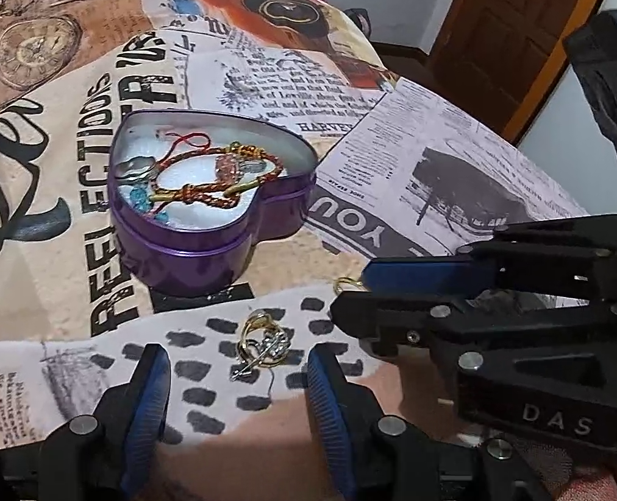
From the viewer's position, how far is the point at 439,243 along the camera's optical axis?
204 millimetres

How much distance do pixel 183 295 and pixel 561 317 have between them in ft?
0.438

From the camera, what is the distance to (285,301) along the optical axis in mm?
152

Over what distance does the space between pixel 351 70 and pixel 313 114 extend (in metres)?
0.106

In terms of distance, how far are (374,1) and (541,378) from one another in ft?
6.643

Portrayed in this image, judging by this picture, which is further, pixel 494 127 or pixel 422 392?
pixel 494 127

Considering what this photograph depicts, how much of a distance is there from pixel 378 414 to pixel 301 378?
47mm

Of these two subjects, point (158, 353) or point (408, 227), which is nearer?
point (158, 353)

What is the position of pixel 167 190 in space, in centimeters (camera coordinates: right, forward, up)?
(-5.7, 14.5, 2.5)

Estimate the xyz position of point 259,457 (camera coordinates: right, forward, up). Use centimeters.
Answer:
(-1.3, 9.9, -6.2)

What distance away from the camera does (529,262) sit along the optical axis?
12.9 centimetres

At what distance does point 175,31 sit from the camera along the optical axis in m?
0.325

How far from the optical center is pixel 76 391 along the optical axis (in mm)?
101

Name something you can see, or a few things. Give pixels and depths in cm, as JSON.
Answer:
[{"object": "gold earring", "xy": [260, 347], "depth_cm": 13.3}]

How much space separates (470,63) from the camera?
5.738ft

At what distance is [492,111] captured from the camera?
5.690ft

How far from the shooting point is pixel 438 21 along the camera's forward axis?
5.946 ft

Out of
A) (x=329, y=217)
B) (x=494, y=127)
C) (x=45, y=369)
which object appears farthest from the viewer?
(x=494, y=127)
